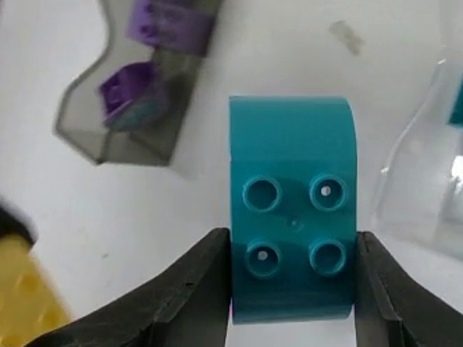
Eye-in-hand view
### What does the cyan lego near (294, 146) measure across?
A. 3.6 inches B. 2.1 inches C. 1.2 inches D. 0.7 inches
C

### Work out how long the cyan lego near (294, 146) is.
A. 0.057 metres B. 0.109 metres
A

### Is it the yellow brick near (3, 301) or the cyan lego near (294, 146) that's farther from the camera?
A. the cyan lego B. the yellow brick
B

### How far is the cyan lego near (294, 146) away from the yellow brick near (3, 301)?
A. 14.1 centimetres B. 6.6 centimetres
A

